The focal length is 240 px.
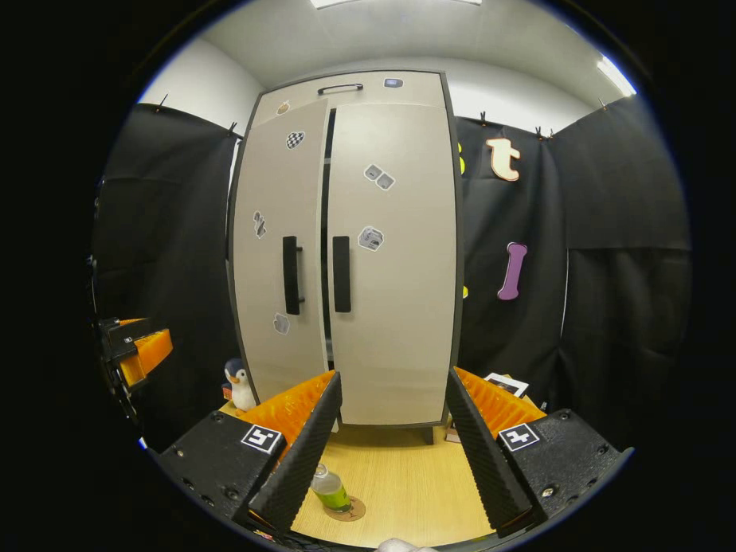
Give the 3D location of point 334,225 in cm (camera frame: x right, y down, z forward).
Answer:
(-5.8, -10.0, 40.6)

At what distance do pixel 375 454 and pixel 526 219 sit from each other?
1149mm

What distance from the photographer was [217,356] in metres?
0.866

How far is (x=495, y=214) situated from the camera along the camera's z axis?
0.883 metres

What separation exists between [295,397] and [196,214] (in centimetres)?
107.1

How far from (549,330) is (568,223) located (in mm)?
611

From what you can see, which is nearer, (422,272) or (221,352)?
(422,272)

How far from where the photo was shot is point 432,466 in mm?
384

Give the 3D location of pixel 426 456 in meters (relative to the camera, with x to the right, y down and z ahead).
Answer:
(0.139, 0.526, 0.431)

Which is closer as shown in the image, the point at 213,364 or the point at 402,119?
the point at 402,119

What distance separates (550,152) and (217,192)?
167.3cm

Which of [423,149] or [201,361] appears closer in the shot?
[423,149]

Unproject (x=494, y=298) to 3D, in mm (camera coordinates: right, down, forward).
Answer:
(535, 102, 924)

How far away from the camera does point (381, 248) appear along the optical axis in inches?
16.33

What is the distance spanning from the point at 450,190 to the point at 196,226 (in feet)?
3.252

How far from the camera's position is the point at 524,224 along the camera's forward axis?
869 millimetres

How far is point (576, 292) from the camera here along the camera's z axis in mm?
789

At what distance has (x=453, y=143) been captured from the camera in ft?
1.307

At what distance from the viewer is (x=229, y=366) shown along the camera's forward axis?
621 millimetres

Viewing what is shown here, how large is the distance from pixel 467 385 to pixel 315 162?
1.495ft

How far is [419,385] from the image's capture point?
445 millimetres
